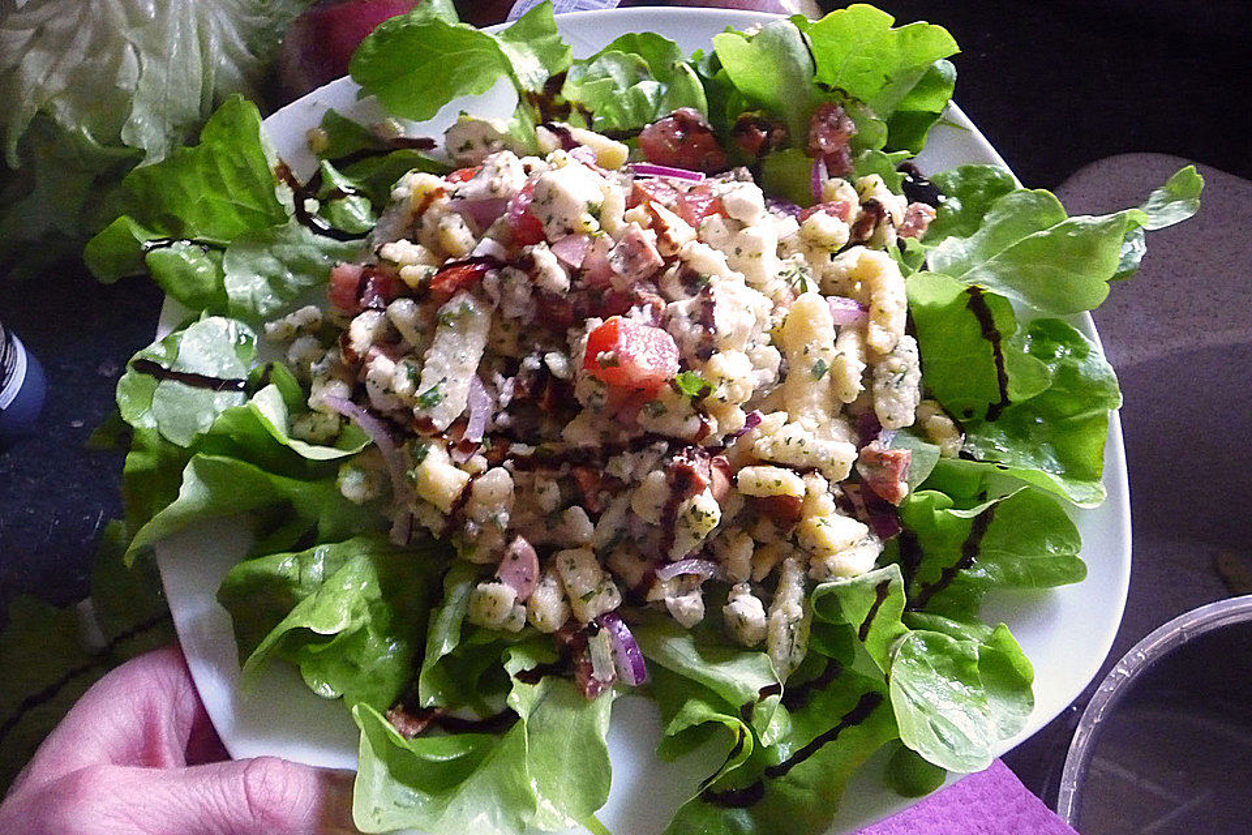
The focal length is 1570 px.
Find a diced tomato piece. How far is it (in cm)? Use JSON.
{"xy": [631, 354], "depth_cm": 40.7}
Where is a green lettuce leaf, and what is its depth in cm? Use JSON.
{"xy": [1043, 239], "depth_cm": 44.9}
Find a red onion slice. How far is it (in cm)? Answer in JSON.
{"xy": [380, 442], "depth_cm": 42.5}
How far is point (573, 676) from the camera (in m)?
0.411
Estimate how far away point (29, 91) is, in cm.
52.2
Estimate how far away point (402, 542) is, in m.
0.424
